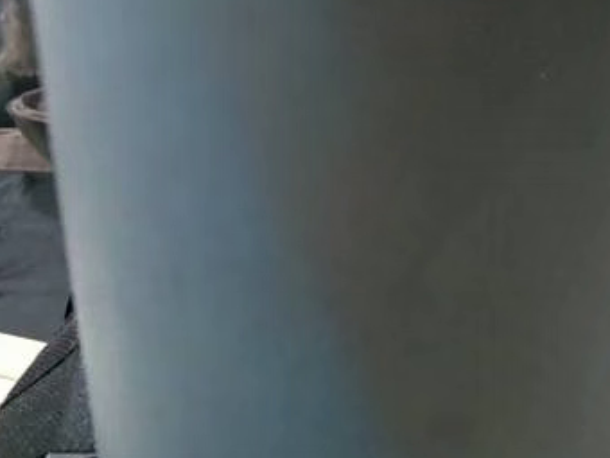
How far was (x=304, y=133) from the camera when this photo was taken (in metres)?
0.05

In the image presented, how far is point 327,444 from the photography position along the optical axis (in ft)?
0.19

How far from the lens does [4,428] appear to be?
0.07m

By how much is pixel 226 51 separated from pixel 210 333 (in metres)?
0.02

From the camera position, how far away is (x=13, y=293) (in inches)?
25.80

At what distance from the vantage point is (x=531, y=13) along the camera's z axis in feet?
0.15

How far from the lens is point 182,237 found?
2.09 inches

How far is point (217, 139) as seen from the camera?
0.160 feet

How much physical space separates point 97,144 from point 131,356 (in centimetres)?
1.8

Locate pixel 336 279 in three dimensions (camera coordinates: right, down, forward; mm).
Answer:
(2, 3, 51)

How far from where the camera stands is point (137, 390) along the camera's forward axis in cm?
6.2

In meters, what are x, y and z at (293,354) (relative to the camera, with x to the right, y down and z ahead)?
(-0.001, 0.009, 0.054)

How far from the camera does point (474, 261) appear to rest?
0.166ft

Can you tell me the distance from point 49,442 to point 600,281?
5.1 centimetres

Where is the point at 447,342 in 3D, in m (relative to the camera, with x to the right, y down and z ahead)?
(0.010, 0.008, 0.053)
